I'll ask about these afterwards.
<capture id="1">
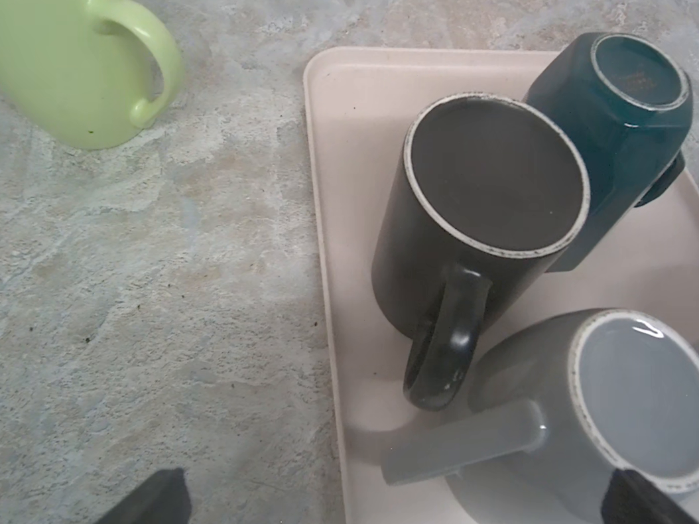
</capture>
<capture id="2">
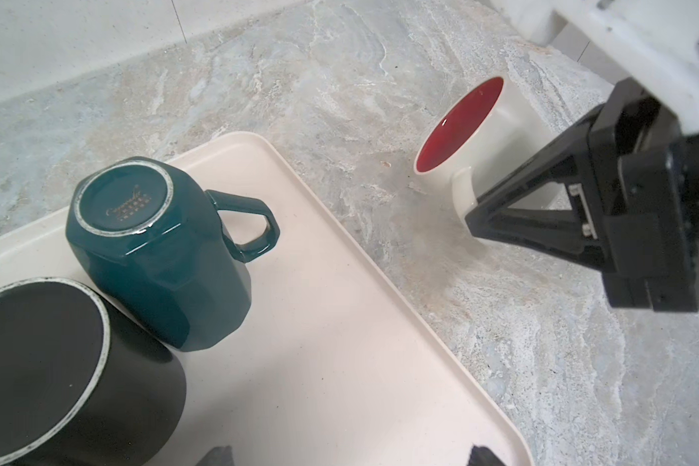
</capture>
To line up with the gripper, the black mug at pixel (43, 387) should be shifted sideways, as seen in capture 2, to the right.
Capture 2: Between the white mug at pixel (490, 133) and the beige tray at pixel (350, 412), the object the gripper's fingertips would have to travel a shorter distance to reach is the beige tray.
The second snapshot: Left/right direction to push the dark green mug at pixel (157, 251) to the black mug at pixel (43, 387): left.
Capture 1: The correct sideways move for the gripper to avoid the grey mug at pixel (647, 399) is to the left.
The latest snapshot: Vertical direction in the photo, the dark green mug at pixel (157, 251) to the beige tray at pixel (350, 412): down.
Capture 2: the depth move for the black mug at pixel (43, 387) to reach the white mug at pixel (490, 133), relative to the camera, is farther
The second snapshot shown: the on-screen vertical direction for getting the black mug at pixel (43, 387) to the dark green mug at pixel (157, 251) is up
